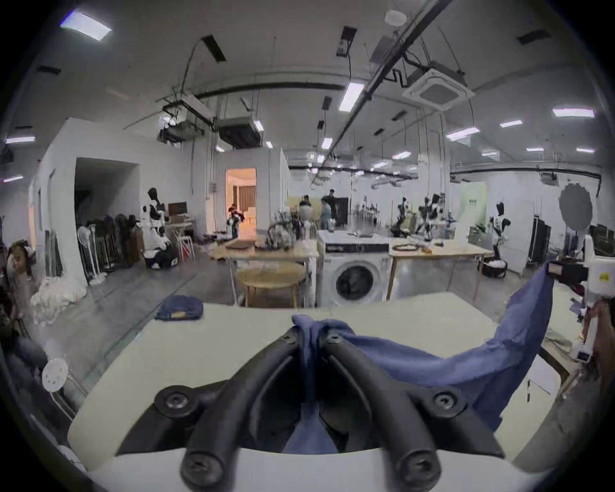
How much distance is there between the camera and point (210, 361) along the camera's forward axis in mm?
563

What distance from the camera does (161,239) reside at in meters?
2.75

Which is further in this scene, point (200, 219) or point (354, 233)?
point (200, 219)

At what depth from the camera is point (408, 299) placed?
1.08m

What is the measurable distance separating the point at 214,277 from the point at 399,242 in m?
2.73

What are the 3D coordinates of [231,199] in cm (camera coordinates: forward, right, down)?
(606.1, -274.9, -169.0)

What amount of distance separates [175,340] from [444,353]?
121.8cm

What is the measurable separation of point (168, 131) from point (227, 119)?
69.88 inches

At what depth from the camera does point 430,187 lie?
5288 mm

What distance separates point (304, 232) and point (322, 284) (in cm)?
148.5

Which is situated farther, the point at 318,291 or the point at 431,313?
the point at 318,291

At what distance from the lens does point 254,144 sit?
207.58 inches

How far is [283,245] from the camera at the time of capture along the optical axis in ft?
5.31

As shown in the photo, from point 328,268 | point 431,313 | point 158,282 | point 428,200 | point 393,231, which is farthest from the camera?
point 393,231

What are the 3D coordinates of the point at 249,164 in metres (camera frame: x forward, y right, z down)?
(5.650, -2.007, -2.833)

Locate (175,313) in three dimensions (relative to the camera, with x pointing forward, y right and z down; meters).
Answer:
(0.767, -0.712, 0.360)

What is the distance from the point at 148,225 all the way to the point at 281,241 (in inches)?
113.99

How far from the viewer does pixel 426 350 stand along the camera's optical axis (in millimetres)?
620

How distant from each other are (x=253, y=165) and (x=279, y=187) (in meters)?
1.19

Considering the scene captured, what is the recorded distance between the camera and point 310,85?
277.3 cm

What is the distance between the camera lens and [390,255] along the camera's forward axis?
4.980 ft

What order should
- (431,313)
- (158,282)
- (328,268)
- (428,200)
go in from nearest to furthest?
(431,313), (328,268), (158,282), (428,200)
